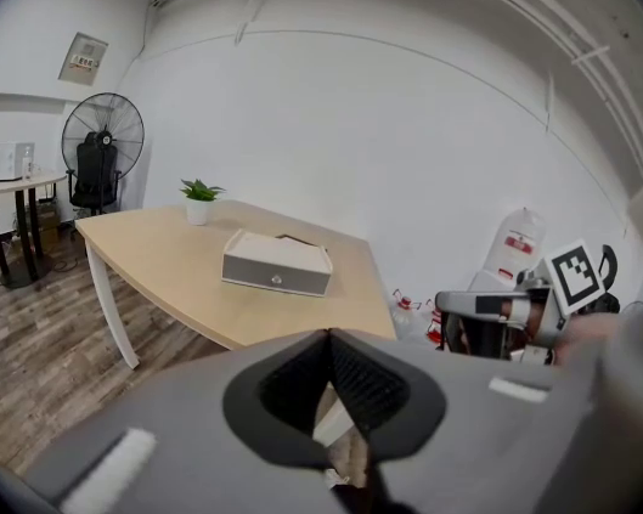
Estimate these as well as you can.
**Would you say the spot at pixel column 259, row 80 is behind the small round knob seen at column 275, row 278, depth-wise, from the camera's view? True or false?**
true

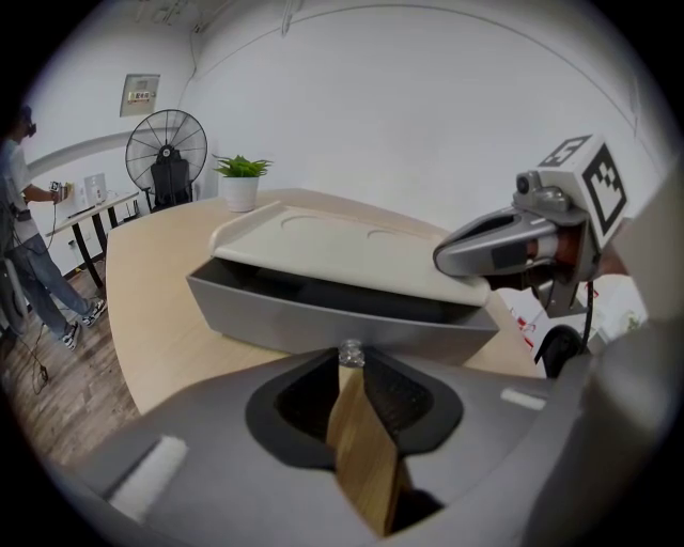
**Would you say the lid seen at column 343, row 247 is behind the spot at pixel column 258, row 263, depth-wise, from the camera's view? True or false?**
true

